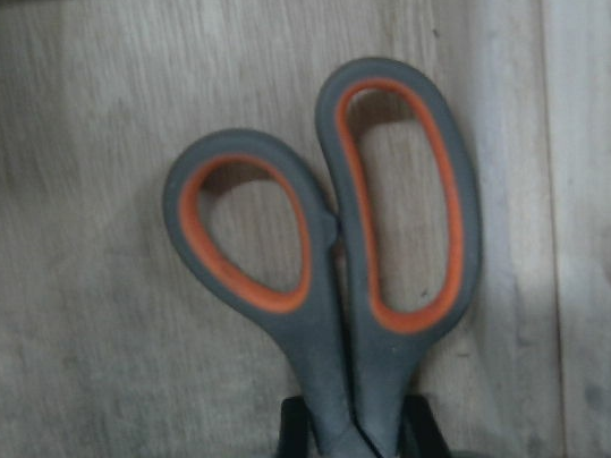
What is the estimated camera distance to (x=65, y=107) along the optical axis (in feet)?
0.445

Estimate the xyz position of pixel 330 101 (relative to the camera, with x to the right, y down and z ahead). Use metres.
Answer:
(0.006, -0.031, 0.130)

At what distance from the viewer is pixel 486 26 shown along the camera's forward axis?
0.344 feet

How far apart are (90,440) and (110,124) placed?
8.9 centimetres

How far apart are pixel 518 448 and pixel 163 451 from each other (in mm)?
96

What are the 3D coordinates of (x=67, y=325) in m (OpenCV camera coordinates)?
(-0.065, 0.027, 0.145)

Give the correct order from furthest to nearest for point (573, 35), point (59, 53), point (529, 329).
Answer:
1. point (59, 53)
2. point (529, 329)
3. point (573, 35)

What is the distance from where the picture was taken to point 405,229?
0.468 ft

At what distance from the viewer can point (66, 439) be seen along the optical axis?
150 mm

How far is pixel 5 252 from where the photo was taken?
0.463 feet

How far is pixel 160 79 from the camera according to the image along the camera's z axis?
0.135 m

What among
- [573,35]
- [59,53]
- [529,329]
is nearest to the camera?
[573,35]

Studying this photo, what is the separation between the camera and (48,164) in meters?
0.138

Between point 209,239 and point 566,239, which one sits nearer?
point 566,239

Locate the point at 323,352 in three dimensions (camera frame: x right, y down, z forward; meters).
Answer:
(0.005, 0.031, 0.134)

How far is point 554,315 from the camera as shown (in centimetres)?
10.9

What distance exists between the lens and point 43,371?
0.146 metres

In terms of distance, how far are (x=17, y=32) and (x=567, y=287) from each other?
14.1 centimetres

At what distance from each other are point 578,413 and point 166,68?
12.3 cm

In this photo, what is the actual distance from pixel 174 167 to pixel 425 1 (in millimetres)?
76

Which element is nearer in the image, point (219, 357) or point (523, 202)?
point (523, 202)

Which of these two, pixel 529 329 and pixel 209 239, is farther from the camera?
pixel 209 239
